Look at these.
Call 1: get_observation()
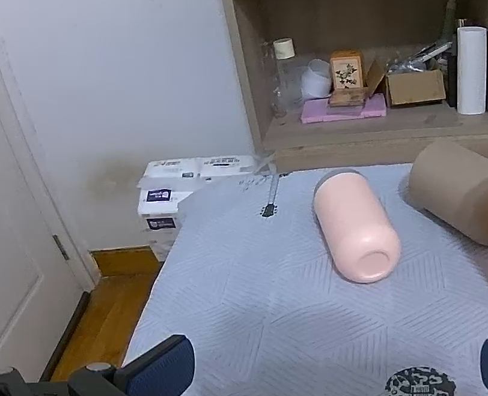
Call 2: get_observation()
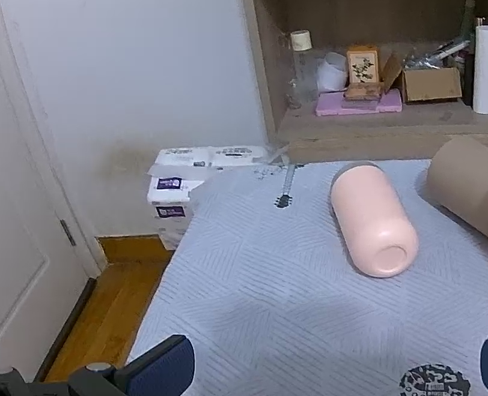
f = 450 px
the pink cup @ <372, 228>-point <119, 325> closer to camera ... The pink cup @ <372, 228>
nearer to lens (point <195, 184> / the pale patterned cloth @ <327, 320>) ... The pale patterned cloth @ <327, 320>
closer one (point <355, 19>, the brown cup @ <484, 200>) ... The brown cup @ <484, 200>
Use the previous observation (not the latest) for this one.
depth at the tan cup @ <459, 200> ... 375 mm
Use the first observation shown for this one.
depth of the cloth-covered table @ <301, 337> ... 350 mm
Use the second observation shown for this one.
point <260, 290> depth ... 399 mm
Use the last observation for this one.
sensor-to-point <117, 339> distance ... 1396 mm
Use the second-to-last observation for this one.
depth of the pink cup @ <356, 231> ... 365 mm
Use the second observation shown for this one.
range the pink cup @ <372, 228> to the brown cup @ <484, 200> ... 110 mm
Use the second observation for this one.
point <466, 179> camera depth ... 377 mm
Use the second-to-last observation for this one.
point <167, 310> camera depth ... 416 mm
